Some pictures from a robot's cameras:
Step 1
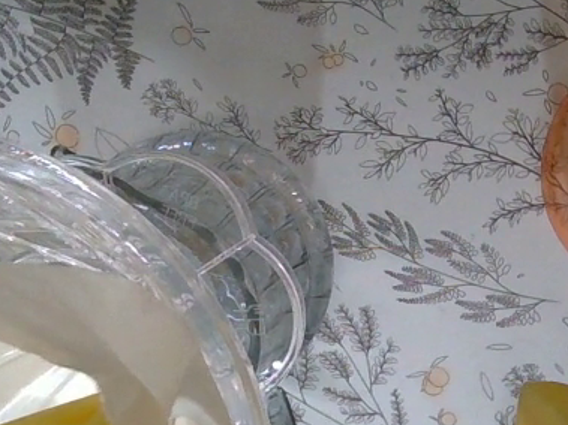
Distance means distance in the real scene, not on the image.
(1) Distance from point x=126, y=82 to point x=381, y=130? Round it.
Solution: 11 cm.
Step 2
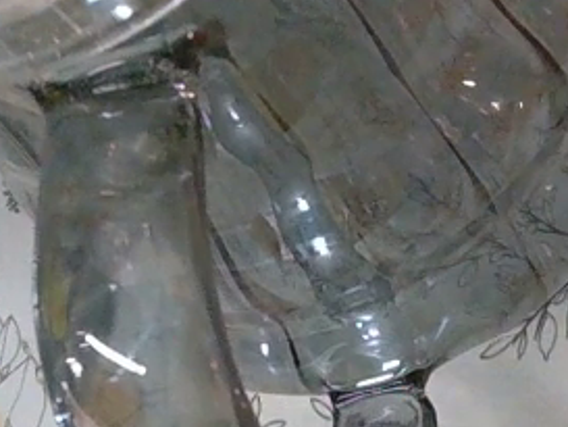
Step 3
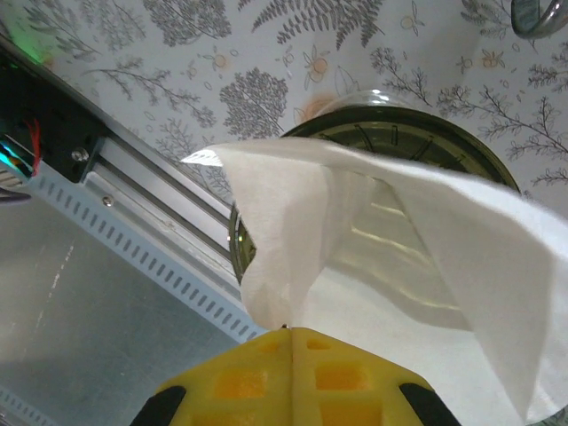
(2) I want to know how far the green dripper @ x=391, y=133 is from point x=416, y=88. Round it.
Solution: 17 cm.
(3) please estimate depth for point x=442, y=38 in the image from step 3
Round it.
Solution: 24 cm.
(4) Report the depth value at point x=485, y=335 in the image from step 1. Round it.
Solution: 25 cm.
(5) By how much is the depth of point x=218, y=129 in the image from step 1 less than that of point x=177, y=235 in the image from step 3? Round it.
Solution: 10 cm.
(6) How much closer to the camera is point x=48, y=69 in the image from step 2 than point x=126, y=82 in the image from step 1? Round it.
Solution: 20 cm.
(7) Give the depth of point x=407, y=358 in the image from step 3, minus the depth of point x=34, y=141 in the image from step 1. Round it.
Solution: -11 cm.
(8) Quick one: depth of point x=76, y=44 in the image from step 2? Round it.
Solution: 5 cm.
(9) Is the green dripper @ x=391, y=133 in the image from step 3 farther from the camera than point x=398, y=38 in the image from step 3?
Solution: Nope.
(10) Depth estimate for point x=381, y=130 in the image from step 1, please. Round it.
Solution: 24 cm.
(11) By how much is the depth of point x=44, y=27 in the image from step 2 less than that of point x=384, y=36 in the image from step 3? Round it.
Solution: 20 cm.
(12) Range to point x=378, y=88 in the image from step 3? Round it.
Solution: 26 cm.
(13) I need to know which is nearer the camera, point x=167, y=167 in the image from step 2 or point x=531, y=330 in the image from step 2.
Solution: Point x=167, y=167 in the image from step 2.
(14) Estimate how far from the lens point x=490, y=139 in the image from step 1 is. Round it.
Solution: 24 cm.
